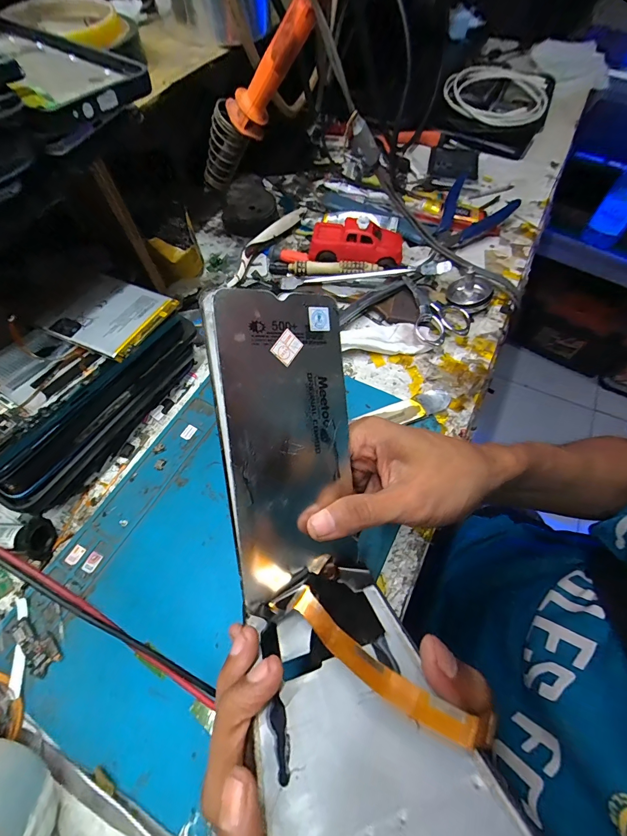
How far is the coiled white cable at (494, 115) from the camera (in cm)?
51.3
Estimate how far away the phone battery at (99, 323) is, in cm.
24.5
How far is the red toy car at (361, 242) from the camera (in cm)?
36.0
